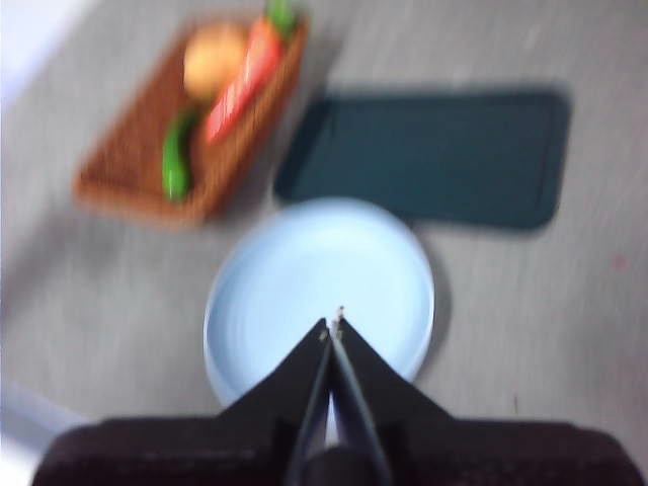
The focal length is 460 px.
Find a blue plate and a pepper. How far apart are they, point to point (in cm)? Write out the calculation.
Blue plate: pixel (315, 274), depth: about 42.1 cm
Pepper: pixel (179, 156), depth: about 53.0 cm
Difference across the image: about 20.7 cm
Depth difference = 53.0 - 42.1 = 10.9 cm
Straight-line distance = sqrt(difference across the image^2 + depth difference^2) = sqrt(20.7^2 + 10.9^2) = 23.4 cm
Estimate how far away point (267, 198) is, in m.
0.485
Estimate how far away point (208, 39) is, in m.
0.544
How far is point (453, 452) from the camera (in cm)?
5.3
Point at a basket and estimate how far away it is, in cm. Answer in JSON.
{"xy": [127, 167], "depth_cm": 54.7}
